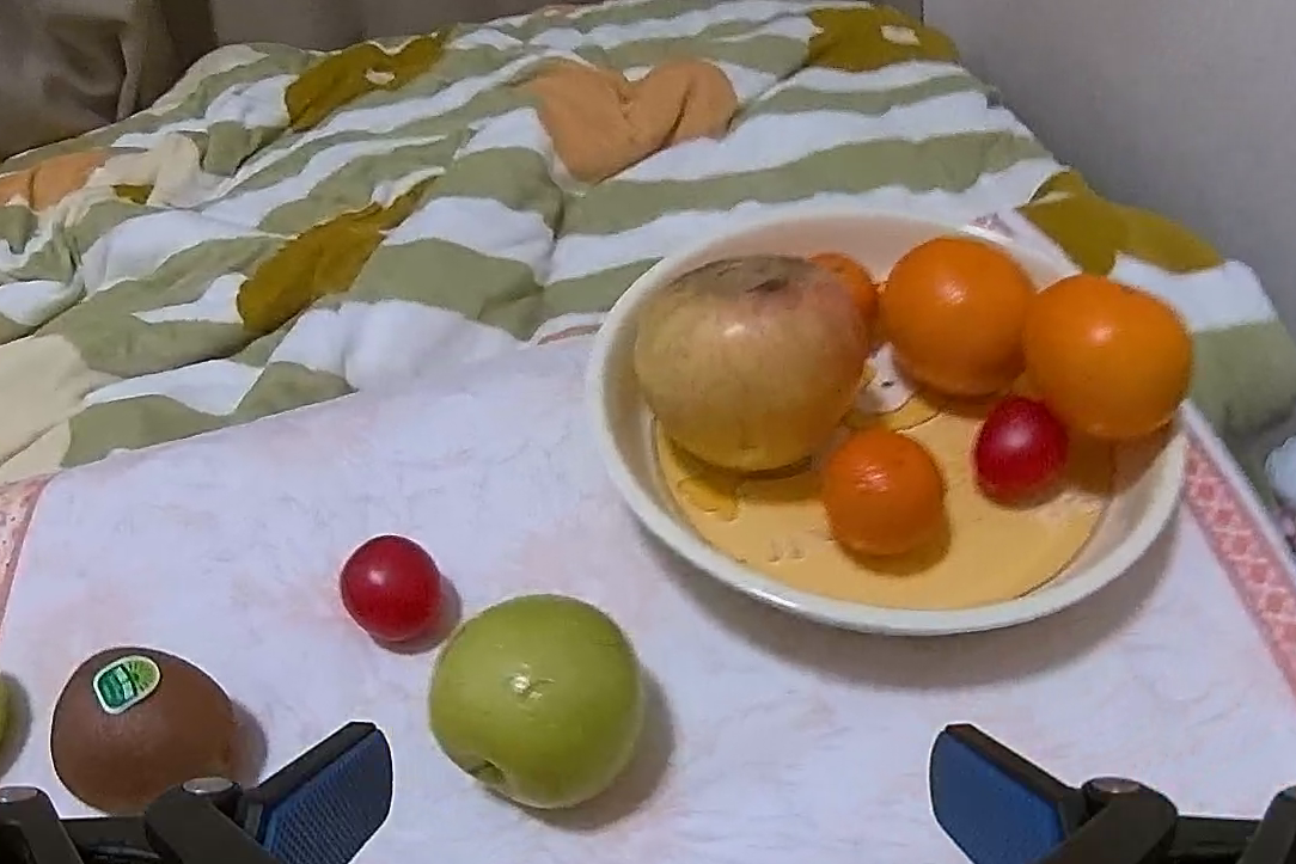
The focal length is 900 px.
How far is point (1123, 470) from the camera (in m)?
0.269
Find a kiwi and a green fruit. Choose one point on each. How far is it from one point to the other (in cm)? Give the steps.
Kiwi: pixel (144, 727), depth ≈ 21.4 cm
Green fruit: pixel (538, 703), depth ≈ 20.5 cm
Gap in the image plane ≈ 11.5 cm
Depth gap = 21.4 − 20.5 = 0.9 cm
Distance = √(gap in the image plane² + depth gap²) = √(11.5² + 0.9²) = 11.5 cm
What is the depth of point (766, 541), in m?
0.275
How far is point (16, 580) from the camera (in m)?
0.298
